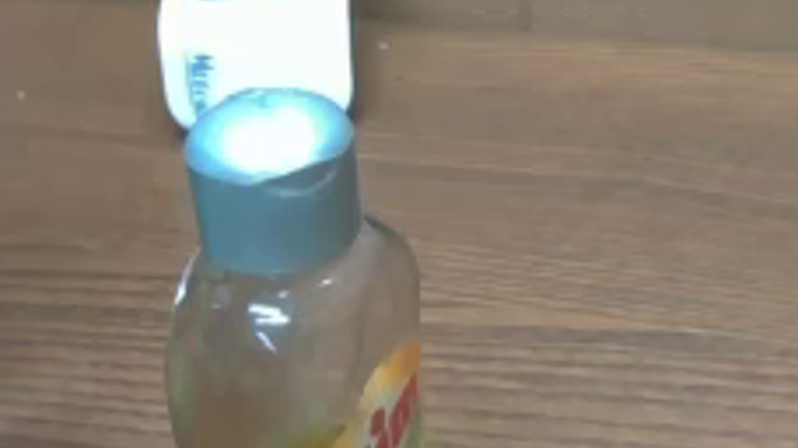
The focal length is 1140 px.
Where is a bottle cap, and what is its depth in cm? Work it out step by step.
Pixel: (271, 138)
Endpoints: (265, 94), (280, 272)
Span in pixels = √((280 - 265)² + (272 - 94)²) = 179 px
True span ≈ 3.3 cm
Depth = focal length × true span / span in pixels = 1140 × 3.3 / 179 = 21.0 cm
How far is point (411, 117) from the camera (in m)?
0.568
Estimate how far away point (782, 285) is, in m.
0.434
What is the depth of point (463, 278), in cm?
44.4
